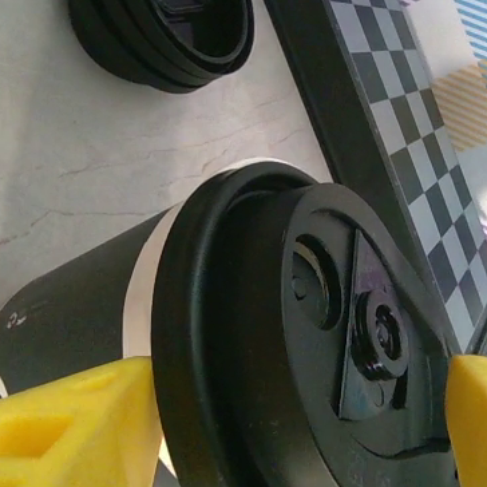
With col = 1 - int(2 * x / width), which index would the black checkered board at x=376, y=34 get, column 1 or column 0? column 0
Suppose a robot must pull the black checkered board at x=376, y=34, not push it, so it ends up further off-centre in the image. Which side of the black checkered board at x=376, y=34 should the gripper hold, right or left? right
